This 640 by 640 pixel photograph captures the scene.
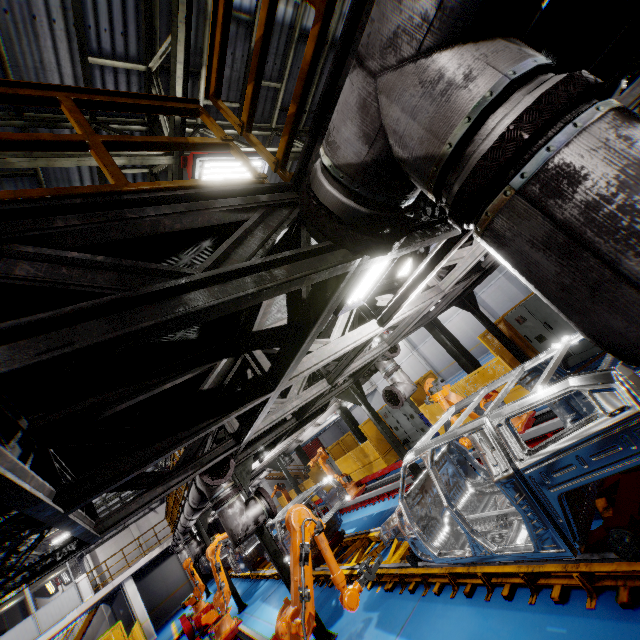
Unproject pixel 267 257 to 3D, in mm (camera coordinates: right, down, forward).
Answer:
(-286, -340, 1742)

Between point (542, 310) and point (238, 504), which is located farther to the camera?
point (542, 310)

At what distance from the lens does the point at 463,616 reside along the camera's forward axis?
3.99 m

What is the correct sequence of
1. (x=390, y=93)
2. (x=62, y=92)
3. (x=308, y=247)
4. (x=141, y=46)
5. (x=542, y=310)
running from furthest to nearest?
1. (x=542, y=310)
2. (x=141, y=46)
3. (x=62, y=92)
4. (x=308, y=247)
5. (x=390, y=93)

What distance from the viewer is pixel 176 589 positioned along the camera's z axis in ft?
79.1

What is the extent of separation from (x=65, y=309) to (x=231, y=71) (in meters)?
7.10

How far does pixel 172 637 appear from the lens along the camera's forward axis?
15719mm

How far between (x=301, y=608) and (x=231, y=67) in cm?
911

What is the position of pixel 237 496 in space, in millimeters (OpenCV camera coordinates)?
(-1460, 3124, 5664)

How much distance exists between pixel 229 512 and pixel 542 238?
20.2ft

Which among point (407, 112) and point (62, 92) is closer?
point (407, 112)

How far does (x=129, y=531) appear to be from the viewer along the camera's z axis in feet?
102

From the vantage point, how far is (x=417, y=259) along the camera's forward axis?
4062mm

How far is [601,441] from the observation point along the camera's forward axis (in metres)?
2.44

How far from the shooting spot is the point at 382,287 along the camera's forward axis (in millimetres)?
4609

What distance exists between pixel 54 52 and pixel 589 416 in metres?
7.83

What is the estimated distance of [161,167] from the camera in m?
6.32

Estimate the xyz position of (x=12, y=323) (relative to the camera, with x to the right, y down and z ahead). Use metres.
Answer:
(-1.04, 0.01, 1.08)

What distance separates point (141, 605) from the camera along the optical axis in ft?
66.6

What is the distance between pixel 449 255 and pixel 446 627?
15.2 ft

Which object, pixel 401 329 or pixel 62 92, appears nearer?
pixel 62 92

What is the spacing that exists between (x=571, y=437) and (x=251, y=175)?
3339mm

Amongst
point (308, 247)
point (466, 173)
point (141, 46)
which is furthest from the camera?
point (141, 46)
